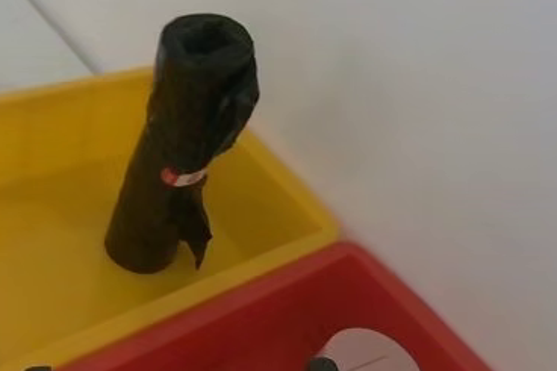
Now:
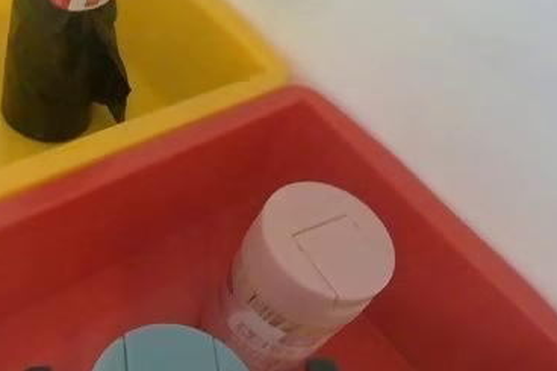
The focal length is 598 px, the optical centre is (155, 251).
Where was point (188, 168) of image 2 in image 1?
[261, 309]
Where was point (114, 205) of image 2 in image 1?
[206, 337]
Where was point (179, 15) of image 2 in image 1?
[250, 178]
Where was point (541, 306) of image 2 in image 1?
out of view
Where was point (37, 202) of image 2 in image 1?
[155, 338]
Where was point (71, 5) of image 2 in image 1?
[177, 182]
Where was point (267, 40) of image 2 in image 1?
[320, 200]
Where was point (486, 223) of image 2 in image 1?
[499, 361]
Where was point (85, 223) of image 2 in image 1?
[184, 351]
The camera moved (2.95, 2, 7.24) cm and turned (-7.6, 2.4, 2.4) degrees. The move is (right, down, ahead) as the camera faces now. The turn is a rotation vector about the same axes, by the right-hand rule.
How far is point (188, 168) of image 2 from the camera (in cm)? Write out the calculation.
Same point in image 1: (261, 309)
Lens distortion: small
Without the rotation = (261, 309) rotated by (7.6, -2.4, -2.4) degrees = (236, 225)
Disparity in y = 225 − 168 = 57 px
Pixels from centre = 225 − 251 = -26 px
Depth = (focal length × move down − pixels from centre × move ahead) / disparity = (598 × 2 − (-26) × 7.24) / 57 = (1196 − (-188.24)) / 57 = 1384.24 / 57 = 24.3 cm
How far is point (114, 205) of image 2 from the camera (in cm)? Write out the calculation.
Same point in image 1: (206, 337)
Lens distortion: small
Without the rotation = (206, 337) rotated by (7.6, -2.4, -2.4) degrees = (182, 255)
Disparity in x = 182 − 114 = 68 px
Pixels from centre = 182 − 155 = 27 px
Depth = (focal length × move right − pixels from centre × move ahead) / disparity = (598 × 2.95 − 27 × 7.24) / 68 = (1764.1 − 195.48) / 68 = 1568.62 / 68 = 23.1 cm
